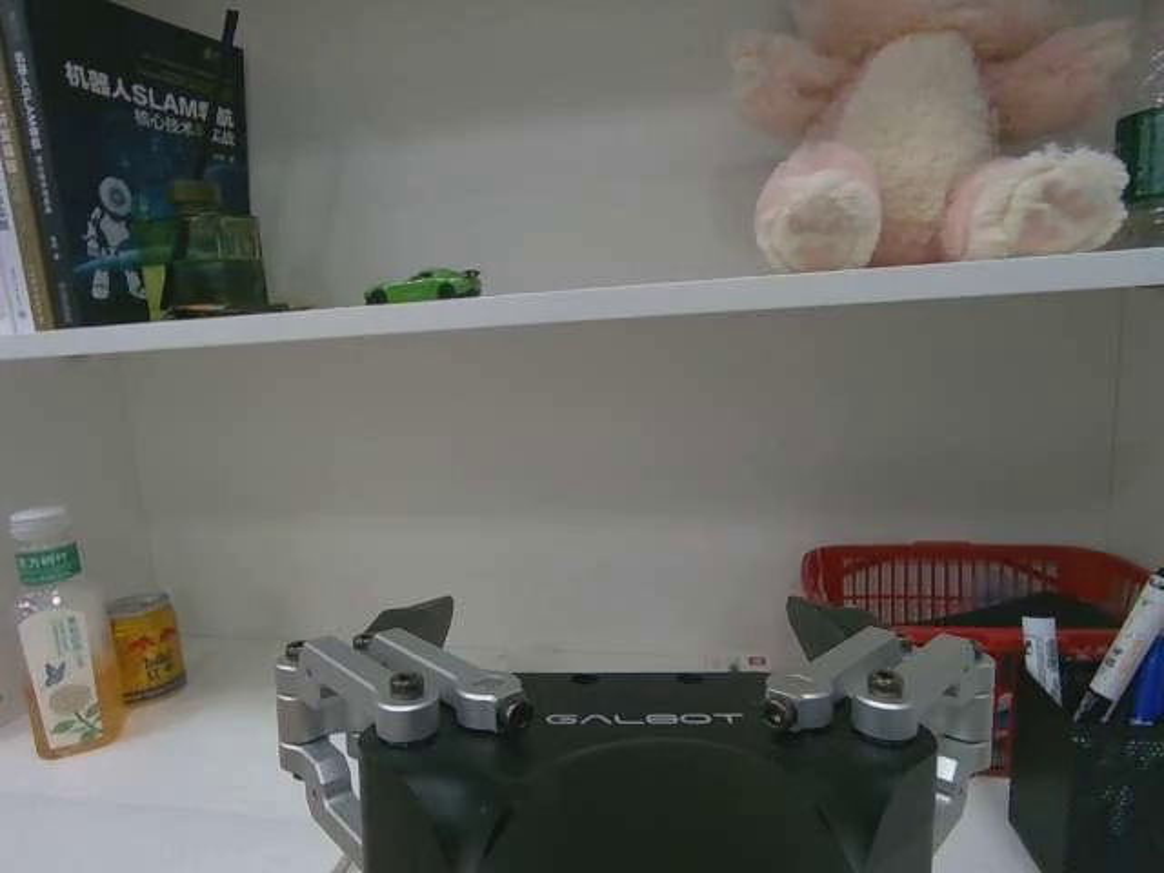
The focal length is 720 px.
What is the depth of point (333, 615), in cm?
77.5
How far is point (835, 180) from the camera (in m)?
0.388
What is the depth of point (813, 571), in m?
0.590
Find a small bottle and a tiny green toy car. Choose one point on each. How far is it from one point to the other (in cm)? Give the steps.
Small bottle: at (62, 622), depth ≈ 57.4 cm
Tiny green toy car: at (439, 282), depth ≈ 49.0 cm
Gap in the image plane ≈ 41.2 cm
Depth gap = 57.4 − 49.0 = 8.4 cm
Straight-line distance = √(gap in the image plane² + depth gap²) = √(41.2² + 8.4²) = 42.0 cm
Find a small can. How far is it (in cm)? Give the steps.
Pixel: (142, 619)
Edges: (139, 596), (157, 696)
Size in pixels = √((157 − 139)² + (696 − 596)²) = 102 px
Physical size ≈ 9.6 cm
Distance from the camera = focal length × physical size ÷ size in pixels = 720 × 9.6 ÷ 102 = 67.8 cm
